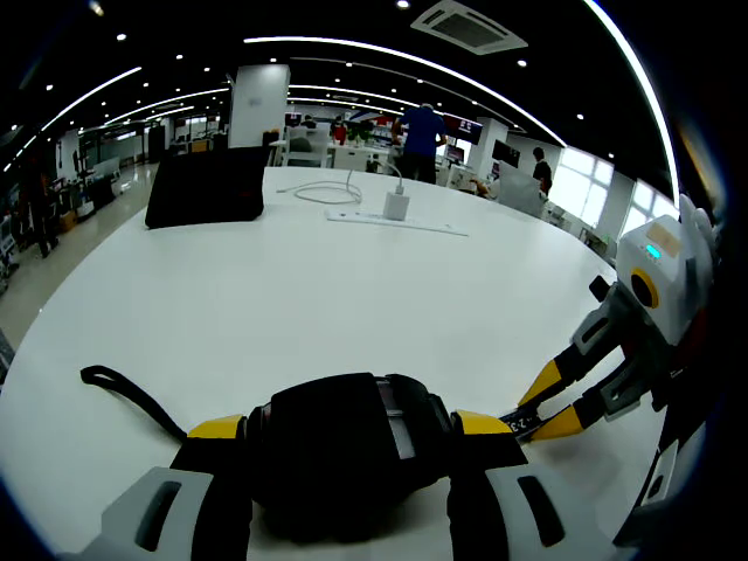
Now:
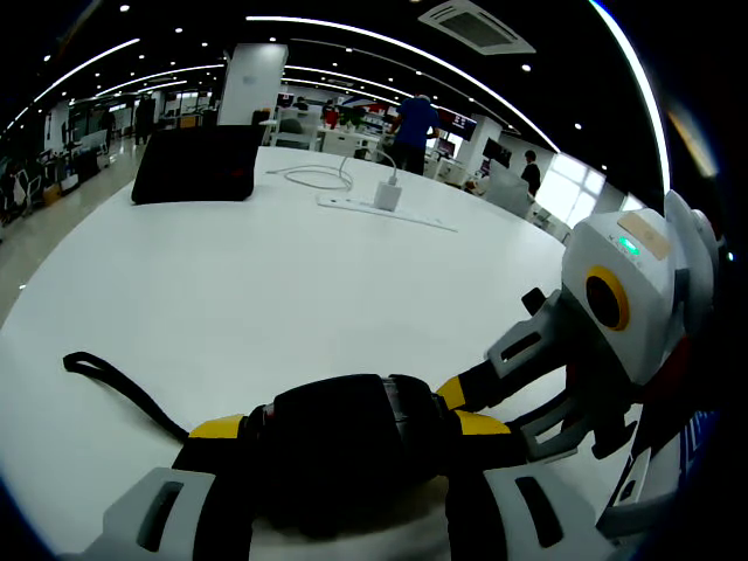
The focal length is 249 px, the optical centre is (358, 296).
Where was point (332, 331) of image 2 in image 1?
[340, 340]
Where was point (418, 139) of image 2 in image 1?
[428, 148]
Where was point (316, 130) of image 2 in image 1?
[326, 147]
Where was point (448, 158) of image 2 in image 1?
[458, 164]
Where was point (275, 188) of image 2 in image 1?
[285, 206]
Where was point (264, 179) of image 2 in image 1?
[274, 198]
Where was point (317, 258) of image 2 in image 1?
[326, 271]
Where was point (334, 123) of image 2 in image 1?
[343, 138]
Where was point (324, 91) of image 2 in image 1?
[330, 108]
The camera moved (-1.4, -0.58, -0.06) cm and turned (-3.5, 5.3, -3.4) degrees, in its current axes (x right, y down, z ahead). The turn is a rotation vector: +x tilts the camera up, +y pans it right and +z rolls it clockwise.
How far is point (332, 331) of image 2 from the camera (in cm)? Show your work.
Same point in image 1: (340, 340)
Lens distortion: small
Without the rotation = (340, 340) rotated by (3.5, -5.3, 3.4) degrees = (315, 323)
Parallax in x = 315 - 332 = -17 px
Pixels from centre = 315 - 358 = -43 px
Depth = (focal length × move right - pixels from centre × move ahead) / parallax = (249 × (-1.4) - (-43) × (-0.06)) / (-17) = (-348.6 - 2.58) / (-17) = -351.18 / (-17) = 20.7 cm
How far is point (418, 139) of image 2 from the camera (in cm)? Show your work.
Same point in image 1: (428, 148)
Lens distortion: too large to triangulate
Estimated depth ≈ 258.2 cm
